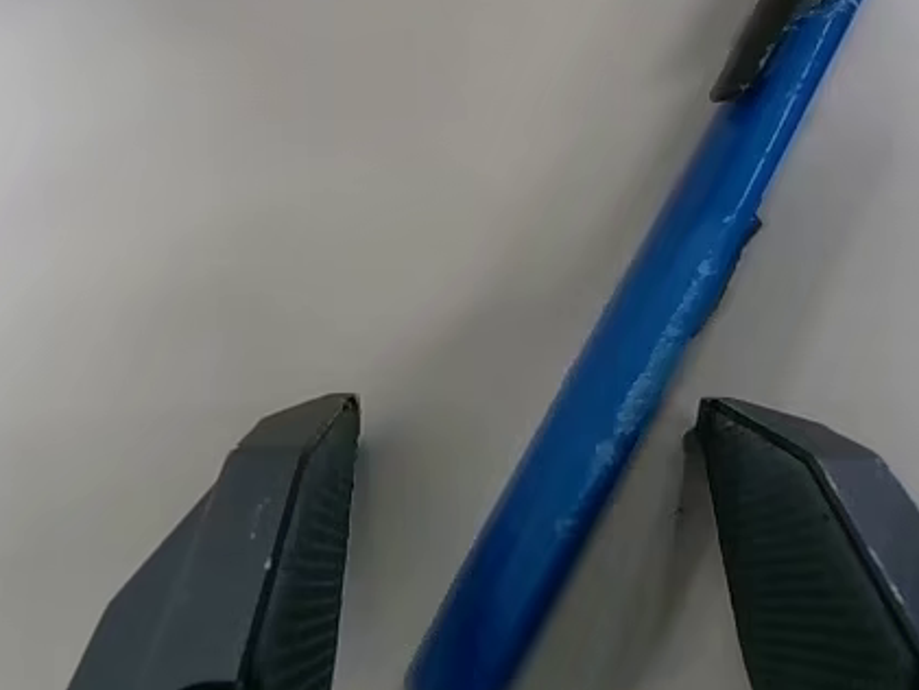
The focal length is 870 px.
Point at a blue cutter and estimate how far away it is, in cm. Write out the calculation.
Position in the image: (649, 332)
Endpoints: (606, 308), (683, 348)
Size in pixels = √((683 − 606)² + (348 − 308)²) = 87 px
True size ≈ 1.1 cm
Depth = focal length × true size / size in pixels = 870 × 1.1 / 87 = 11.0 cm
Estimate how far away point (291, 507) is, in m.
0.073
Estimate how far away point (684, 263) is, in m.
0.106
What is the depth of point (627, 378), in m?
0.100
